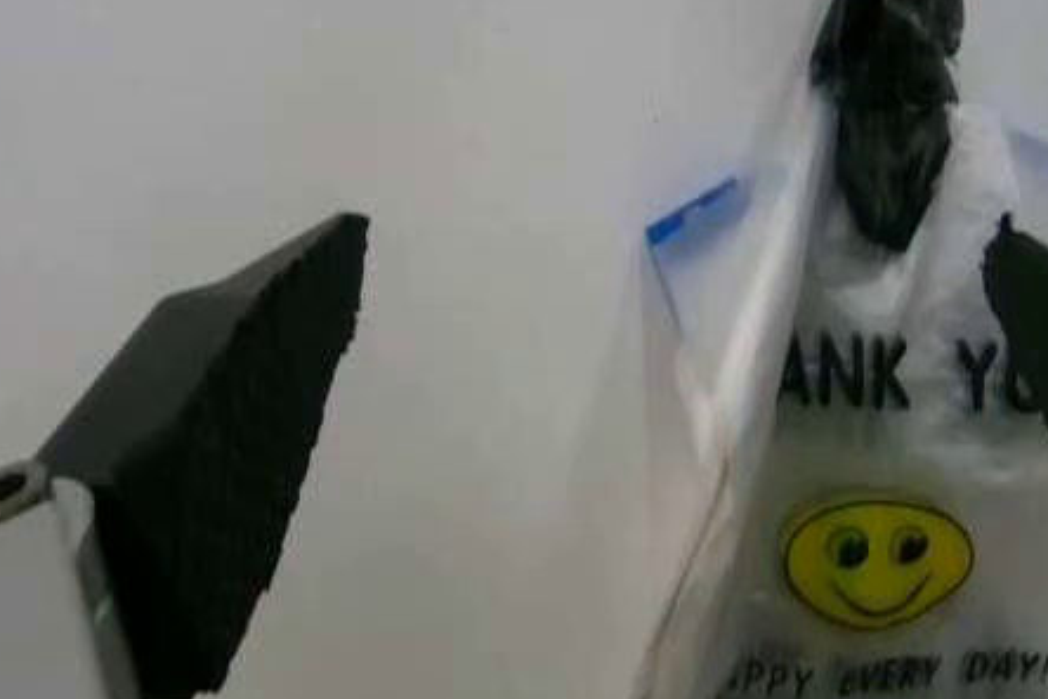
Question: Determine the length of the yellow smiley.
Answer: about 0.11 m

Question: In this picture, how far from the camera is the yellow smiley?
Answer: about 0.44 m

